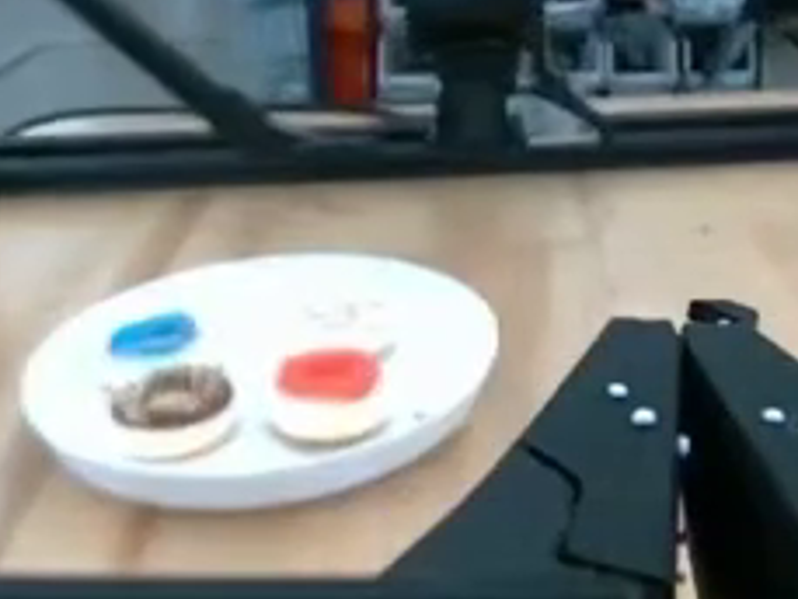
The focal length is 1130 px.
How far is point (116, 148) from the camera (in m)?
0.781
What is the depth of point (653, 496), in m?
0.067
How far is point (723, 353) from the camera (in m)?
0.093
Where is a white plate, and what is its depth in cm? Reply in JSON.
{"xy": [266, 304], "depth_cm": 53.4}
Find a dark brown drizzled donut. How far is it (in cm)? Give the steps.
Pixel: (182, 395)
Endpoints: (113, 397), (231, 397)
Size in pixels = 231 − 113 = 118 px
Actual size ≈ 4.9 cm
Distance = focal length × actual size ÷ size in pixels = 1130 × 4.9 ÷ 118 = 46.9 cm
